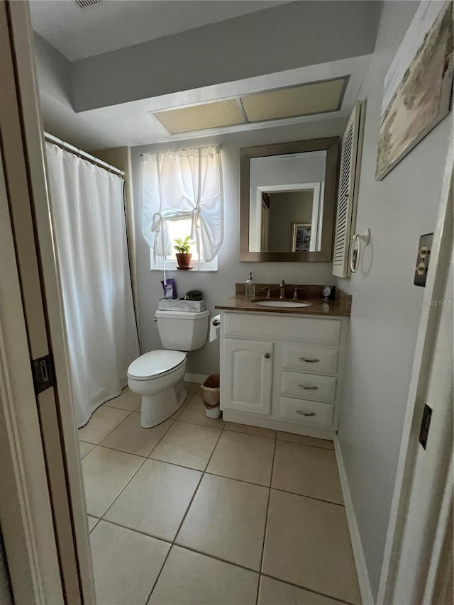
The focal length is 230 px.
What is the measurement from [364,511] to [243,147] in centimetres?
226

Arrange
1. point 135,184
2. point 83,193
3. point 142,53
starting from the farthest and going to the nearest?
point 135,184 → point 83,193 → point 142,53

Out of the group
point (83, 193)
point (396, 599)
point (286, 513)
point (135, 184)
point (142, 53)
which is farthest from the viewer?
point (135, 184)

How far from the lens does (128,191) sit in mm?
2068

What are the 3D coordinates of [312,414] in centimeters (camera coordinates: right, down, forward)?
(55, 72, 149)

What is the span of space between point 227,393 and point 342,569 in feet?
3.12

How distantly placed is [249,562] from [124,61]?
259cm

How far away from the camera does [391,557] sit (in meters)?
0.49

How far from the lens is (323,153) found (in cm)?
168

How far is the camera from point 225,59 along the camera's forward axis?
122cm

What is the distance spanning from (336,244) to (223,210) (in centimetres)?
93

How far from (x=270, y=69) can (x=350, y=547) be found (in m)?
2.25

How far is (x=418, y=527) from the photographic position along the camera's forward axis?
40 centimetres

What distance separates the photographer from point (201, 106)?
1.48 meters

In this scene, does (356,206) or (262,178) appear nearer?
(356,206)

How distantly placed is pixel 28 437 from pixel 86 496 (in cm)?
110

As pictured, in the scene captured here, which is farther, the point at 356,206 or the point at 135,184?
the point at 135,184

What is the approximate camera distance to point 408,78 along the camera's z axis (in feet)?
2.17

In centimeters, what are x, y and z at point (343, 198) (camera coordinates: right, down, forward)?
(75, -67, 148)

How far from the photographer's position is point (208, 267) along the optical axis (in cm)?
204

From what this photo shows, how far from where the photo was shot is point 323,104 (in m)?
1.47

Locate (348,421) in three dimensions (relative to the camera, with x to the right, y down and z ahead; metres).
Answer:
(0.64, 0.62, 1.20)

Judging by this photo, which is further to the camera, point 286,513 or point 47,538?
point 286,513
